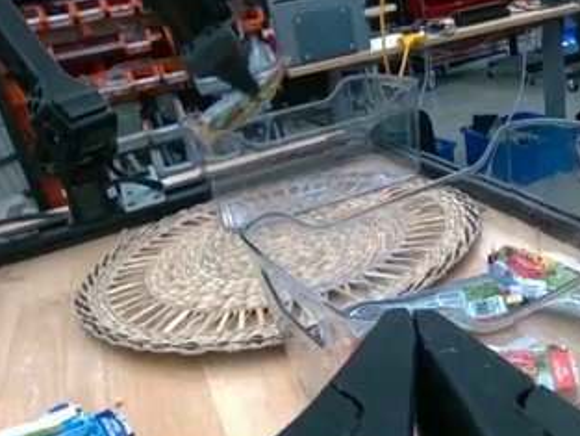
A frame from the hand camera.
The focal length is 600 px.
(1) Pixel (x=93, y=297) is how far from the camera?
Solution: 56.5 centimeters
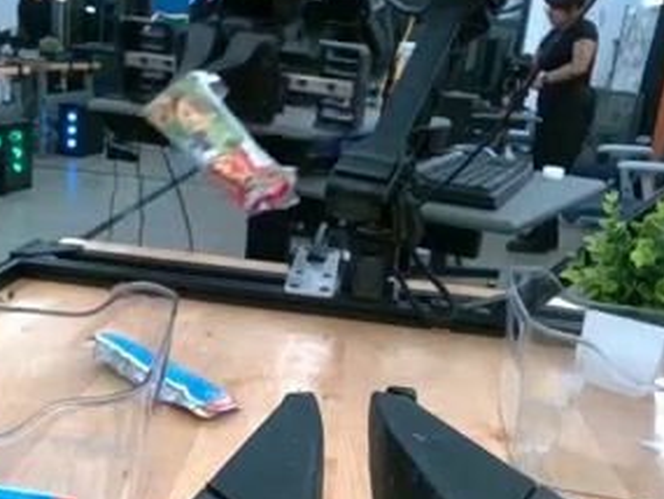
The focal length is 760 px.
(2) Pixel (x=12, y=388) is how far from the camera?
Solution: 53.4 centimeters
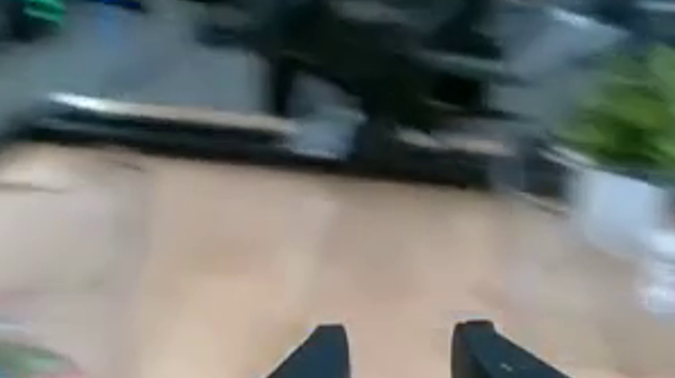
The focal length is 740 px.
(3) Pixel (x=318, y=286) is how far from the camera?
Solution: 53.7 centimeters
